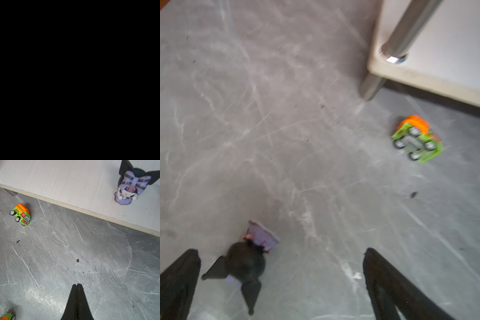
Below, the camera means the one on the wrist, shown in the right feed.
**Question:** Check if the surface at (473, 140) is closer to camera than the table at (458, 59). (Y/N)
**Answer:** N

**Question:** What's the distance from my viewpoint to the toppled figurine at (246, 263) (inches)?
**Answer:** 5.6

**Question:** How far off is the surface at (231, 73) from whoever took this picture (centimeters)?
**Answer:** 24.5

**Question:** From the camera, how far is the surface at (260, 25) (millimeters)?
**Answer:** 296

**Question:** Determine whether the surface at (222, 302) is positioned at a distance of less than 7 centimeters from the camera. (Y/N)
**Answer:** N

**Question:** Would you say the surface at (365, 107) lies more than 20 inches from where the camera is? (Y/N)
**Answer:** N

